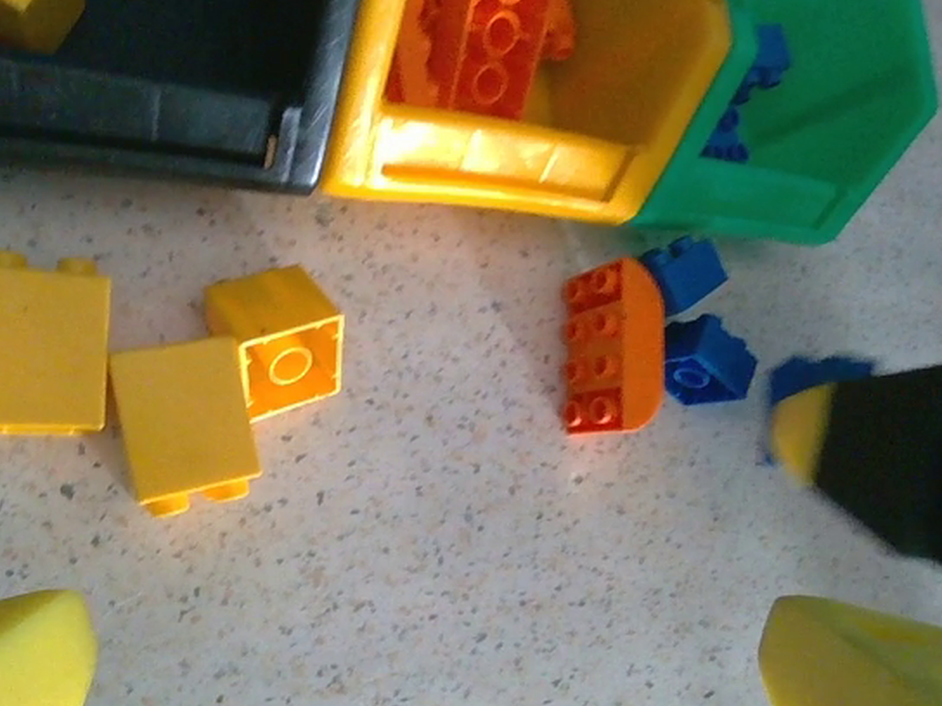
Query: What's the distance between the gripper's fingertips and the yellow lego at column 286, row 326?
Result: 11.2 cm
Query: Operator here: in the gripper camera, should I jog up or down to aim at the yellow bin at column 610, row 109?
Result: Up
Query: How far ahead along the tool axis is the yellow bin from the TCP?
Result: 19.3 cm
